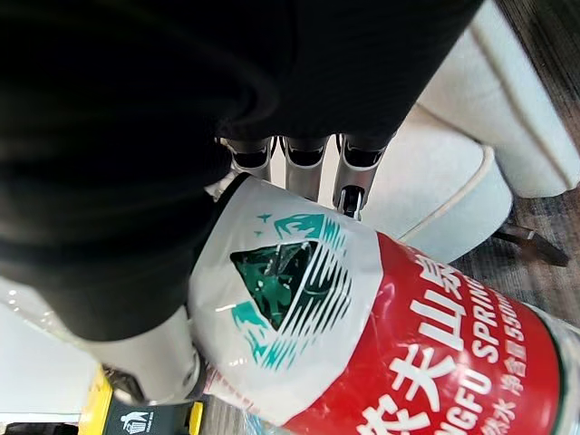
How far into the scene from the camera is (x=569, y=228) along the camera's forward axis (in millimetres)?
416

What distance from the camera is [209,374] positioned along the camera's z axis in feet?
0.287

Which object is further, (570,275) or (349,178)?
(570,275)

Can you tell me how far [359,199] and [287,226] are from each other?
5.9 centimetres

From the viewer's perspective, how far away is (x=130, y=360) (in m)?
0.070

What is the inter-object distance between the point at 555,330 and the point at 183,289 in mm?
117

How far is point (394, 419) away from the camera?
0.084 meters

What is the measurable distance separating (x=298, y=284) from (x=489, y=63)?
298 millimetres

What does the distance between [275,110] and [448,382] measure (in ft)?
0.303

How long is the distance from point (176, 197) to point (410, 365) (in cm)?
8.2

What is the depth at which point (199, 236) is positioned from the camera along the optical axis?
0.064m

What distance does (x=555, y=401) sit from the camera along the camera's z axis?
0.254 ft

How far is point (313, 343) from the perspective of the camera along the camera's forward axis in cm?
8.4

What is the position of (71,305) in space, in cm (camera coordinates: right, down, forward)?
(-4.4, 1.6, 5.7)

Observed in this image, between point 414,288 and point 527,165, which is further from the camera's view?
point 527,165

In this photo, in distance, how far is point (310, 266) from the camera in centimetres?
8.8

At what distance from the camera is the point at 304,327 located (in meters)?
0.084

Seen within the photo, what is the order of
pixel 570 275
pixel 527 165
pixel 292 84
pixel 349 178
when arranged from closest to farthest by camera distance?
pixel 292 84, pixel 349 178, pixel 527 165, pixel 570 275

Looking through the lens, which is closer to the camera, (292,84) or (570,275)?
(292,84)

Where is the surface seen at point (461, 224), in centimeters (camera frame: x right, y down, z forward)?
(22.1, -0.7, 33.5)

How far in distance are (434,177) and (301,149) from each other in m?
0.226

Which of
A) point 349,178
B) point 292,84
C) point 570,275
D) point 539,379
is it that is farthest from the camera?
point 570,275

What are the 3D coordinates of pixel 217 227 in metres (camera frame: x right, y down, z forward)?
(-0.021, -0.001, 0.089)
